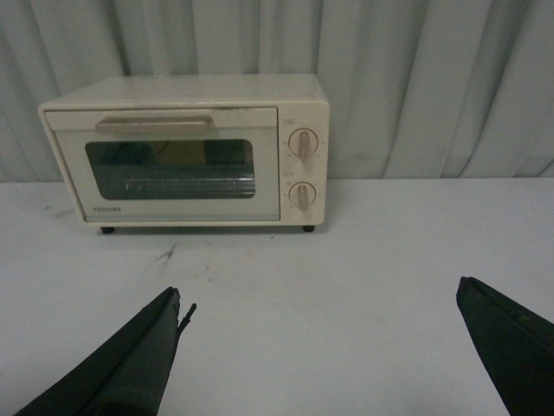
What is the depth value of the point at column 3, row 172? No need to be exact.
The depth is 26 inches.
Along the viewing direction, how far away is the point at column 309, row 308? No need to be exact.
The camera is 17 inches from the point at column 309, row 308.
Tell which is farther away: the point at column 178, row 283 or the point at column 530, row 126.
It's the point at column 530, row 126.
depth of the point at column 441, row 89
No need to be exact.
Roughly 23 inches.
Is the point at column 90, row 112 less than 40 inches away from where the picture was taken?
Yes.
